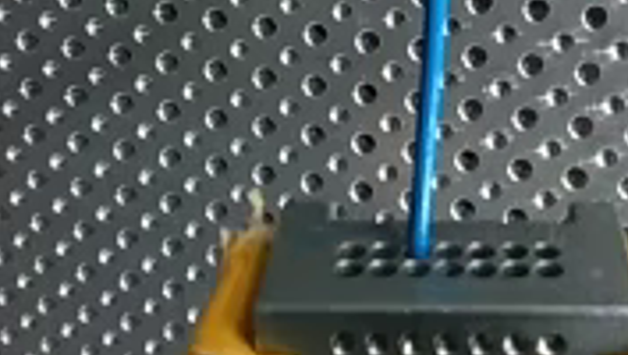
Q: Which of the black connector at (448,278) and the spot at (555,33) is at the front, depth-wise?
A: The black connector at (448,278).
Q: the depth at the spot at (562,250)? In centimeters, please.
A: 11.6 cm.
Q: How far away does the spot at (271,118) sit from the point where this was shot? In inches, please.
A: 16.2 in.
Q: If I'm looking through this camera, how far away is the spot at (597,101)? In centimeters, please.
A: 36.0 cm.
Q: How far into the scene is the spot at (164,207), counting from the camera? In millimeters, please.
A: 444 mm.
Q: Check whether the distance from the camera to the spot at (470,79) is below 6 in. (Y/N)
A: N.
